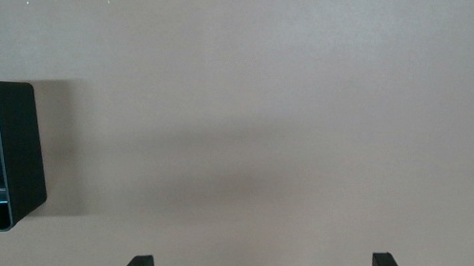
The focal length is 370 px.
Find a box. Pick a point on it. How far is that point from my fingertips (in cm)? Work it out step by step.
Where the fingertips would meet: at (264, 260), depth ≈ 16.4 cm
Box: at (15, 154), depth ≈ 59.0 cm
Forward = object depth − fingertip depth = 59.0 − 16.4 = 42.6 cm
Right of the fingertips ≈ -43.0 cm
Down from the fingertips ≈ -1.4 cm
Total distance = √(forward² + right² + down²) = √(42.6² + (-43.0)² + (-1.4)²) = 60.5 cm
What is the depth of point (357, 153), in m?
0.670
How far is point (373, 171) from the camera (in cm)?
67.5
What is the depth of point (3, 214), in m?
0.634
